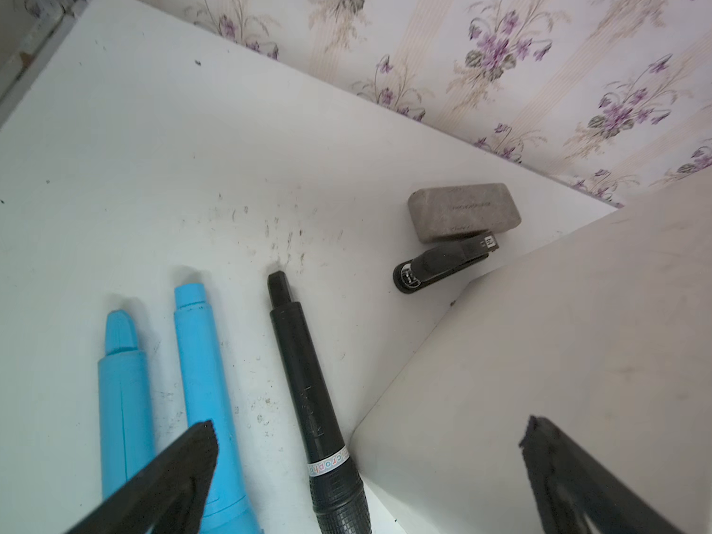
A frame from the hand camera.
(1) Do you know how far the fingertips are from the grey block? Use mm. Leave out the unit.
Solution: 354
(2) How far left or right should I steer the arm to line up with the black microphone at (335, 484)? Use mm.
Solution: left by 31
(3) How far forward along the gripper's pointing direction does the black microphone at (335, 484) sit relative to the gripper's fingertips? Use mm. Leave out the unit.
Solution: 95
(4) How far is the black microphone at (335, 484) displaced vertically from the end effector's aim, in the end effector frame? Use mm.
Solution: down by 190
